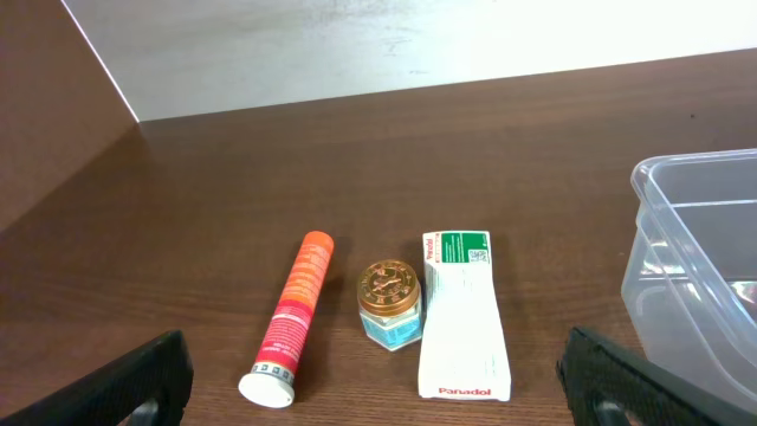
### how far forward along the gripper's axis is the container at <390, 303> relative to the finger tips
11.6 cm

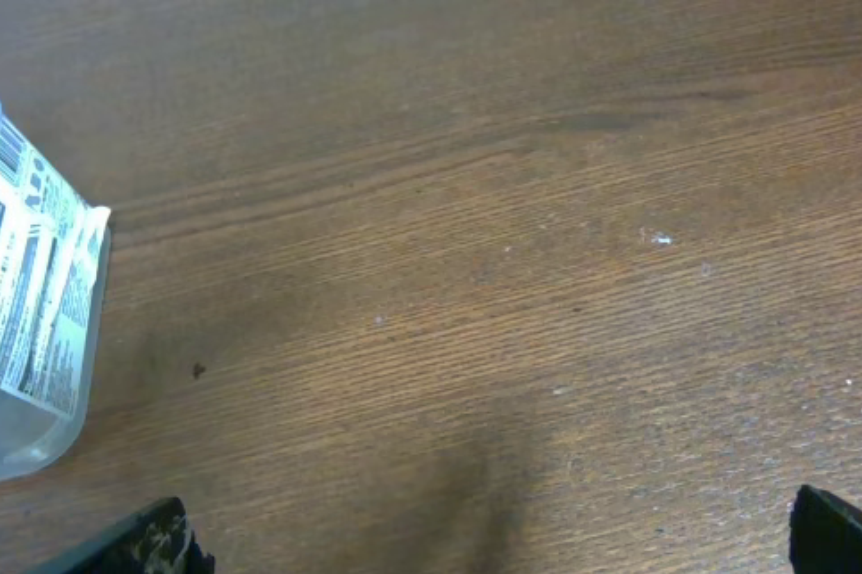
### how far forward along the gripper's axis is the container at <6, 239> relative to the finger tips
10.1 cm

